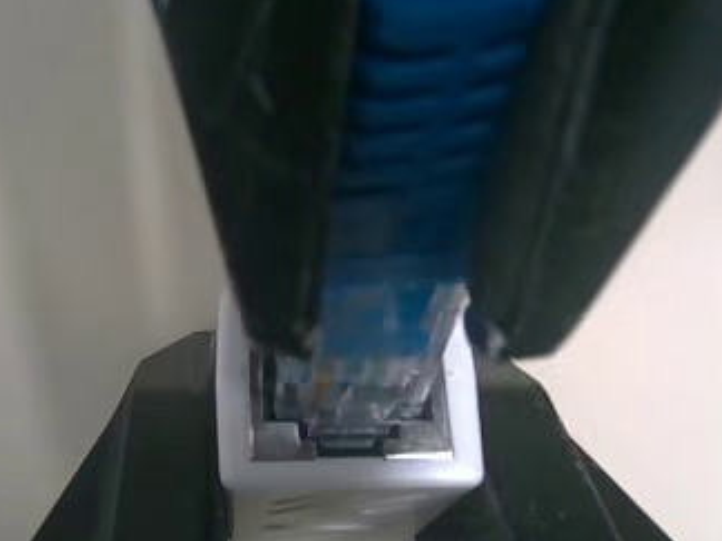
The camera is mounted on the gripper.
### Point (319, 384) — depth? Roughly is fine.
6 cm

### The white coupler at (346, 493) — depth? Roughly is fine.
7 cm

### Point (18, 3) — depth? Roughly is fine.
11 cm

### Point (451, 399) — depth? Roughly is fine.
7 cm

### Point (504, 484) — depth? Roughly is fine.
7 cm

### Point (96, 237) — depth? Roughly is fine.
10 cm

